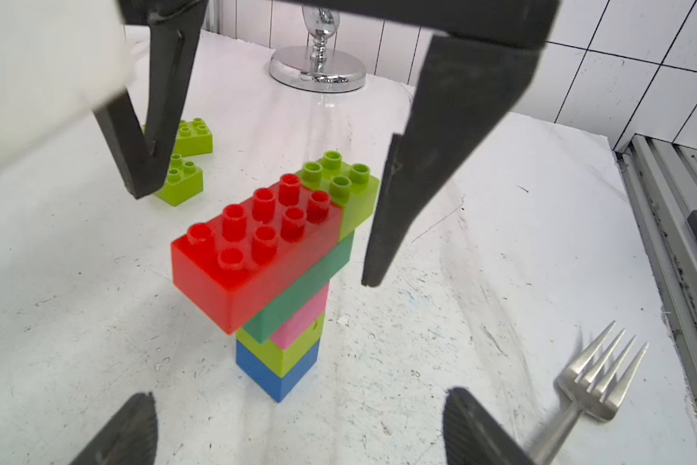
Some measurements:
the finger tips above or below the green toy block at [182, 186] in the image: Below.
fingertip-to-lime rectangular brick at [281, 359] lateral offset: Left: 0.5 centimetres.
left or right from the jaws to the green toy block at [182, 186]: Left.
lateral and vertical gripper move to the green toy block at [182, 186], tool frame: Left: 8.3 centimetres, then down: 5.4 centimetres.
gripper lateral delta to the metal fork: Right: 15.9 centimetres.
